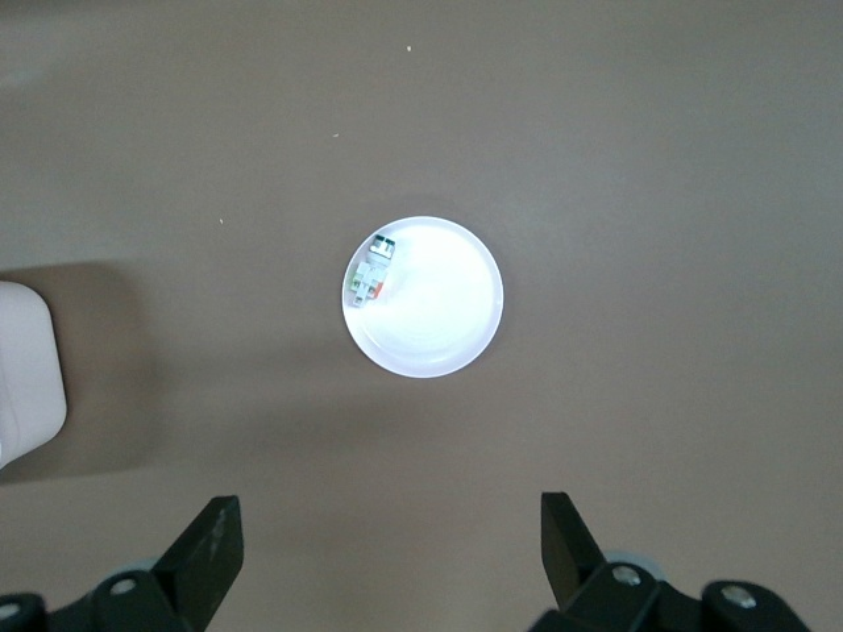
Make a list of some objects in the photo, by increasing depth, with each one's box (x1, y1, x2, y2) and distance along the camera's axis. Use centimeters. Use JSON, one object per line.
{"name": "white plastic container", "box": [0, 282, 67, 469], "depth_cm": 55.0}
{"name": "small toy car", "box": [349, 234, 395, 307], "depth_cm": 56.4}
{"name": "white round plate", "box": [342, 217, 503, 378], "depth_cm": 59.9}

